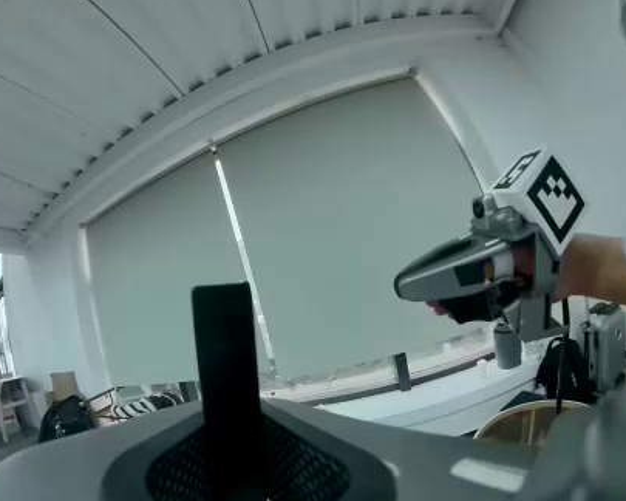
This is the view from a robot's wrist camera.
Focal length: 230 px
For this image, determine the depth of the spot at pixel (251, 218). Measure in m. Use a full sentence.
The depth of the spot at pixel (251, 218) is 1.66m.
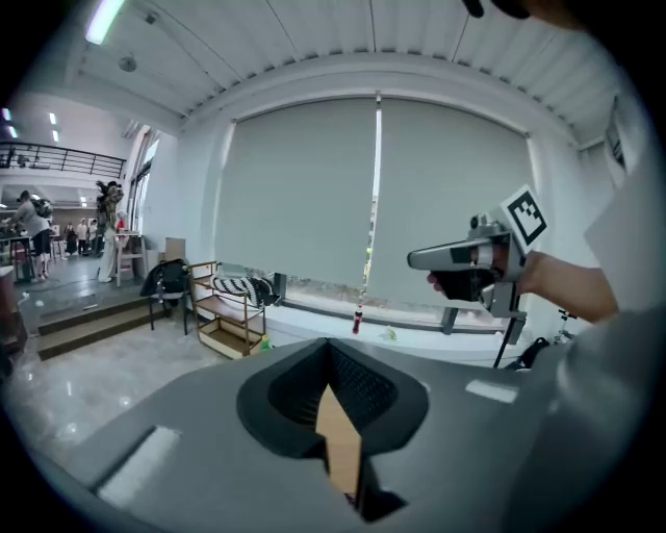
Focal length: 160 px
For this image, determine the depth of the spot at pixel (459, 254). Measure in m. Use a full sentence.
The depth of the spot at pixel (459, 254) is 0.15m.
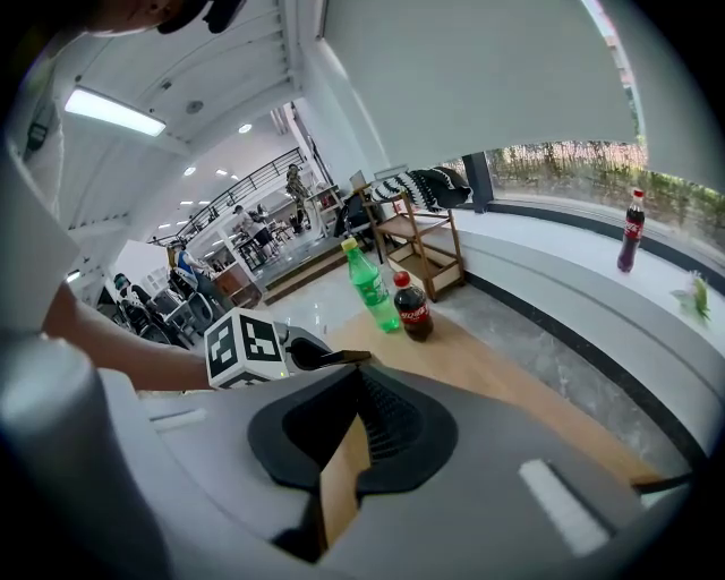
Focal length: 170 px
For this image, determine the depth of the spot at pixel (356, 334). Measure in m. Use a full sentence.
The depth of the spot at pixel (356, 334) is 0.47m.
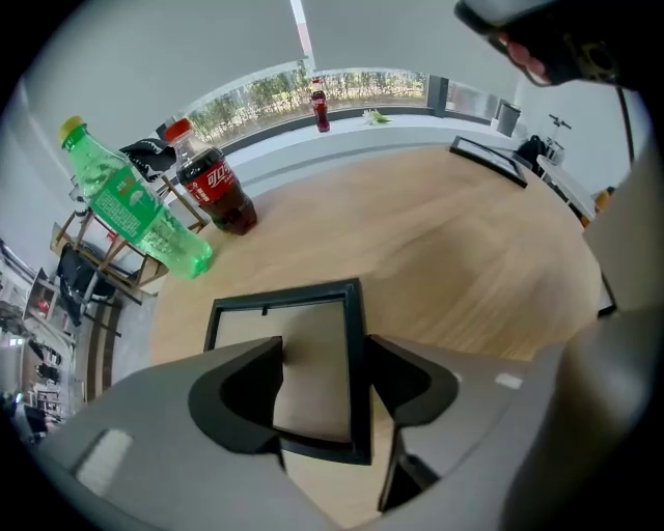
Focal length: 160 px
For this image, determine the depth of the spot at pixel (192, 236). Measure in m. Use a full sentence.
The depth of the spot at pixel (192, 236) is 0.17m.
